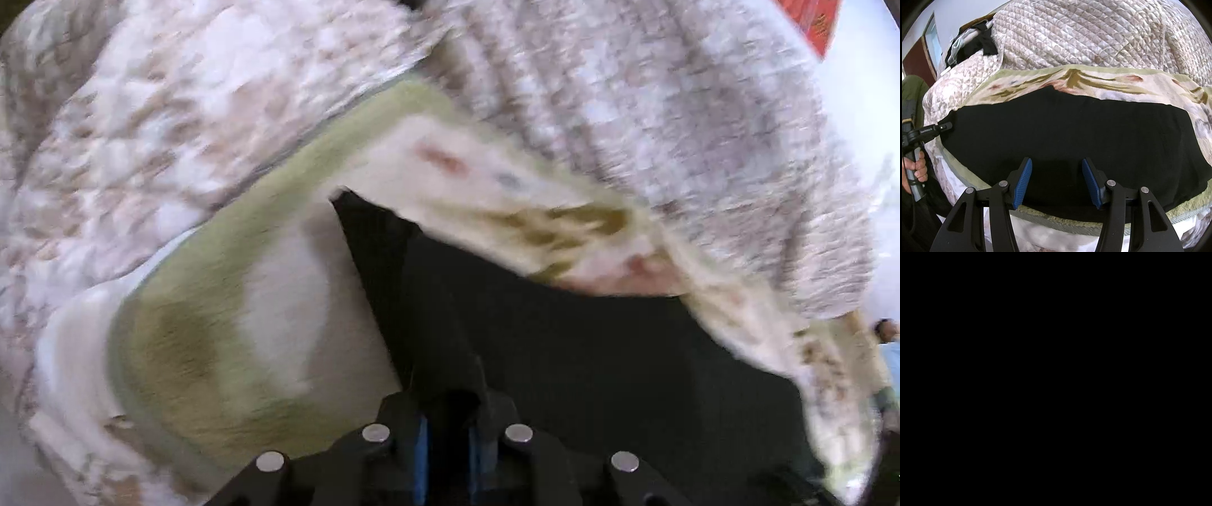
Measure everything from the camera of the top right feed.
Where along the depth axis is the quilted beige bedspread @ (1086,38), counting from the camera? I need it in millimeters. 367 mm
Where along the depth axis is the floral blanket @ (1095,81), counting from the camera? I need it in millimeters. 301 mm
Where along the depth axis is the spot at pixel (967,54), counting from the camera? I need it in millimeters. 399 mm
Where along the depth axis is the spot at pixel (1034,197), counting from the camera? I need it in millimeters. 115 mm
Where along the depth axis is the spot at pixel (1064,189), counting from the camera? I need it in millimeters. 115 mm
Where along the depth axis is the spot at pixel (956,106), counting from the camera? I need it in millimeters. 341 mm
